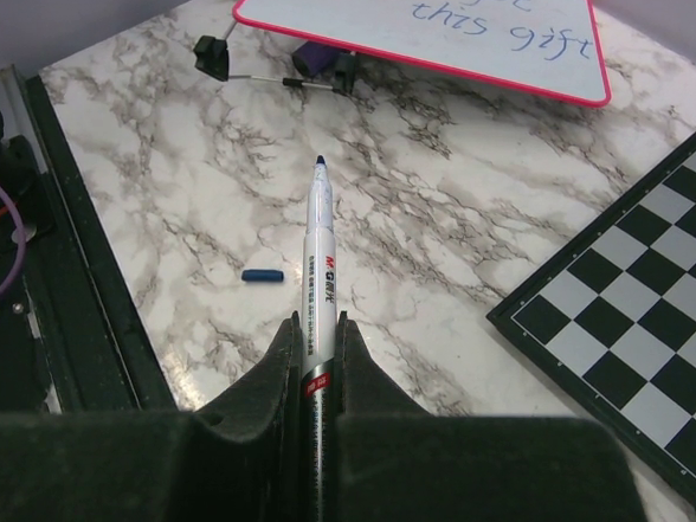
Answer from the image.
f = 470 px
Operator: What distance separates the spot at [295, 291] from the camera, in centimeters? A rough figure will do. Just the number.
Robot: 46
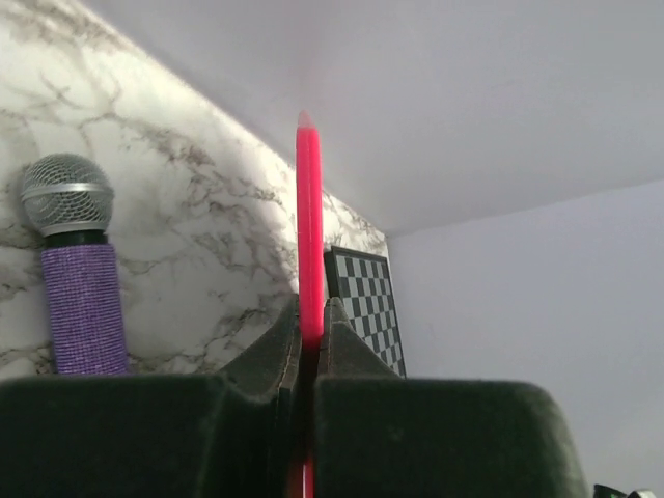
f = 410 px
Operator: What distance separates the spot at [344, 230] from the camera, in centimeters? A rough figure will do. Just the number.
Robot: 80
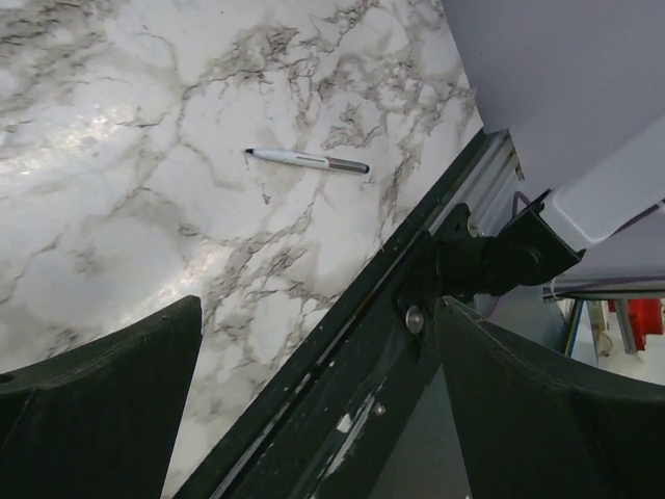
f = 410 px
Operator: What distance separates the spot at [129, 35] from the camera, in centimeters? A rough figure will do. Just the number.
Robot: 24
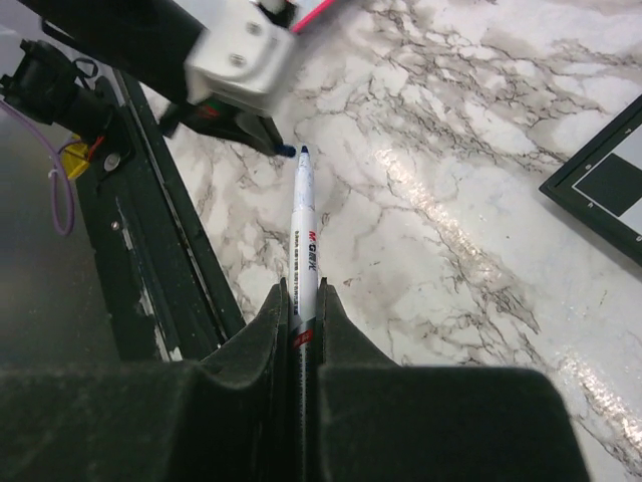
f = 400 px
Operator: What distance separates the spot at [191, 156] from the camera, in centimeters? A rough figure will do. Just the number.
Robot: 49
